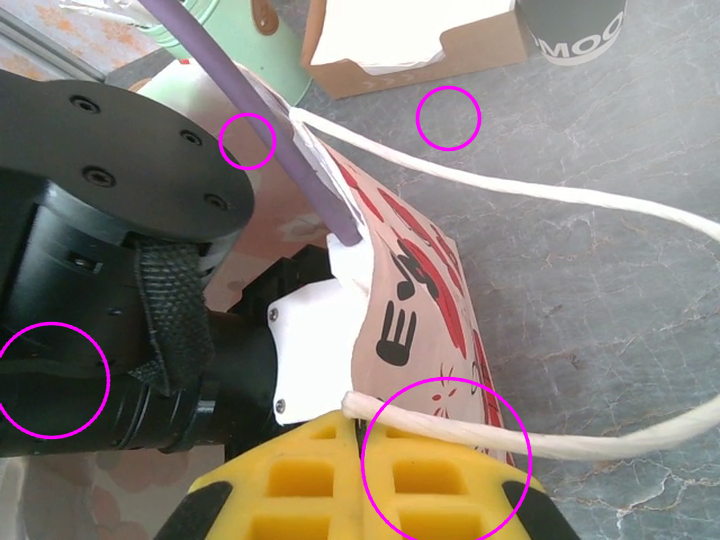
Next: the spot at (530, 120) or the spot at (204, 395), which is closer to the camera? The spot at (204, 395).
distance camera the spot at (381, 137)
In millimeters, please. 430 millimeters.
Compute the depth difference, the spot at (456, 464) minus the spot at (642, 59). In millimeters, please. -258 millimeters.
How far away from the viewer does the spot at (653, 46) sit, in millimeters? 325 millimeters.
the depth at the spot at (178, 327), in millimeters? 117 millimeters.
